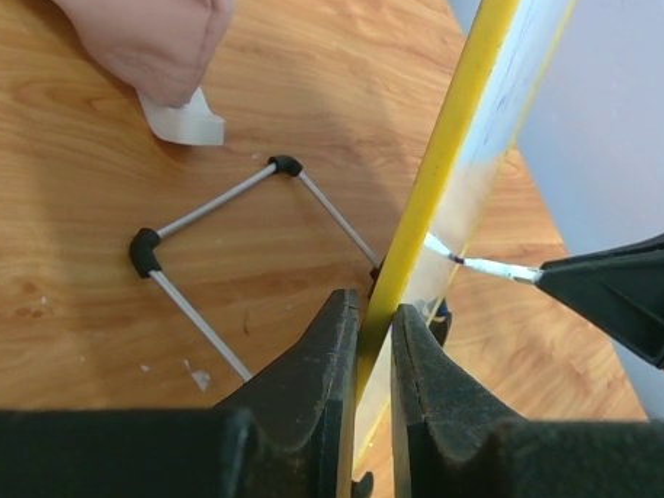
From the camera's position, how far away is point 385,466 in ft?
1.202

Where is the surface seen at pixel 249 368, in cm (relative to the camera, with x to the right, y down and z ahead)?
(-4.2, 6.1, 32.7)

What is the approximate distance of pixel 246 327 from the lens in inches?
13.31

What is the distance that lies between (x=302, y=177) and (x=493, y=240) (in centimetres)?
27.5

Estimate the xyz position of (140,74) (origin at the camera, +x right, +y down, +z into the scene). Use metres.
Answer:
(-0.099, -0.091, 0.332)

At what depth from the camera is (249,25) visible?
468 millimetres

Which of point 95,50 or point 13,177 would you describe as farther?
point 95,50

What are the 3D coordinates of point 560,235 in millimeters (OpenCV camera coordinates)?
(297, -17, 795)

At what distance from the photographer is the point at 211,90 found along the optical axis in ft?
1.317

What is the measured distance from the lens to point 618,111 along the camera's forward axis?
0.806 metres

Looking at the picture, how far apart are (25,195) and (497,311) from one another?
1.353 ft

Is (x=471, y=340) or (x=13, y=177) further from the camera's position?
(x=471, y=340)

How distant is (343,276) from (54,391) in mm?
206

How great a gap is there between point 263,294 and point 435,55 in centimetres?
48.6

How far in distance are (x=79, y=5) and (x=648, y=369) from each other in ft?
2.551

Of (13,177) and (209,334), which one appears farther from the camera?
(209,334)

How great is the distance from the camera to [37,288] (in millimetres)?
265

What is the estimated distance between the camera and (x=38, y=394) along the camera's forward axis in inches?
9.76

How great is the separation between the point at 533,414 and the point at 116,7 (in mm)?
442

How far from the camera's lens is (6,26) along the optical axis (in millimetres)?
310

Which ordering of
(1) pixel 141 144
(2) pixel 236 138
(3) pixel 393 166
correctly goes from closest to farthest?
(1) pixel 141 144 < (2) pixel 236 138 < (3) pixel 393 166

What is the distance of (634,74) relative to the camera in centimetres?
79.1

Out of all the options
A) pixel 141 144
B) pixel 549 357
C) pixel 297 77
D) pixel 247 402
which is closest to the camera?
pixel 247 402
